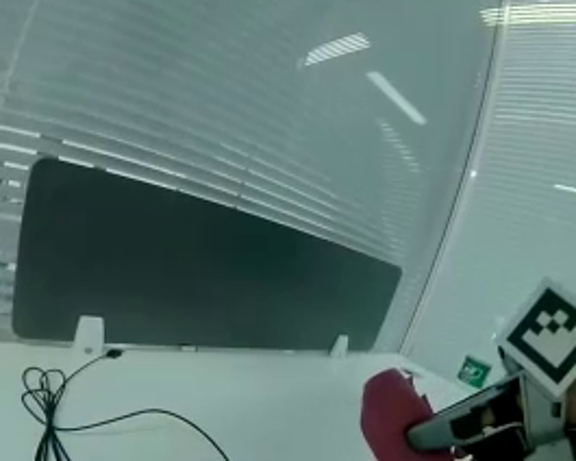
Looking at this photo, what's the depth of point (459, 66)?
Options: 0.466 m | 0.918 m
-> 0.918 m
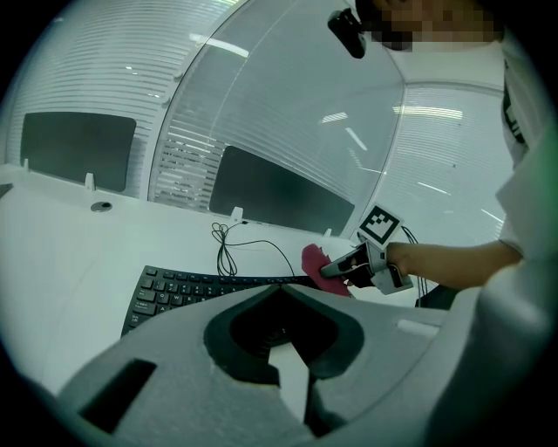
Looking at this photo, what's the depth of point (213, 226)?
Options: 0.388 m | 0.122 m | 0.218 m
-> 0.388 m
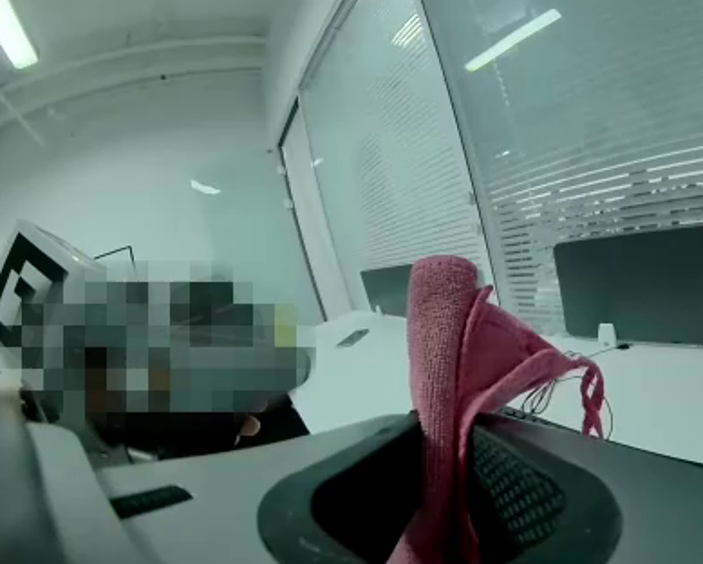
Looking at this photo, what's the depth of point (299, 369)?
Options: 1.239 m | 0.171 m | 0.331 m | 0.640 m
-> 0.171 m
